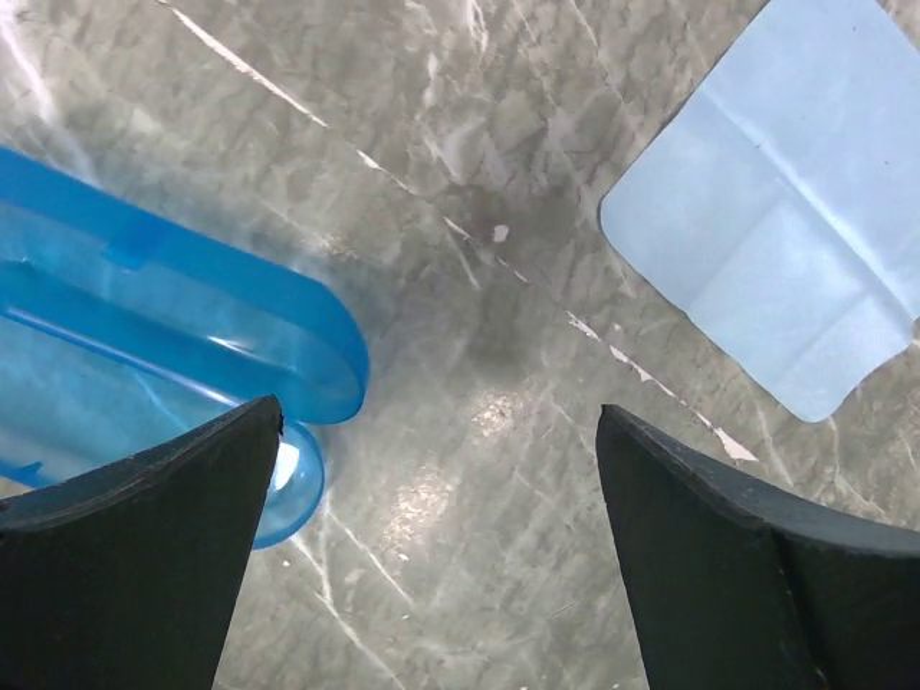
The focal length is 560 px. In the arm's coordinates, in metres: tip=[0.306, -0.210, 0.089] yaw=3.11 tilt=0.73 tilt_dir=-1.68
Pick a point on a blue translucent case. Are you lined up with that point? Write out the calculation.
Blue translucent case: pixel (145, 331)
Going straight down, the gripper lands at: (431, 361)
Offset right in the picture ≈ -0.108 m
Offset up in the picture ≈ 0.014 m
Picture right, in the arm's axes = (cos(yaw), sin(yaw)) = (cos(3.11), sin(3.11)) = (-1.000, 0.032)
Picture up, in the arm's axes = (-sin(yaw), cos(yaw)) = (-0.032, -1.000)
Move = offset right × picture right + offset up × picture up = -0.108 × (-1.000, 0.032) + 0.014 × (-0.032, -1.000) = (0.108, -0.017) m
Target = tip + move = (0.306, -0.210) + (0.108, -0.017) = (0.414, -0.227) m
Length of the move = √(0.108² + (-0.017)²) = 0.109 m
Lined up (within 0.02 m)? 0.109 ≥ 0.02, so no
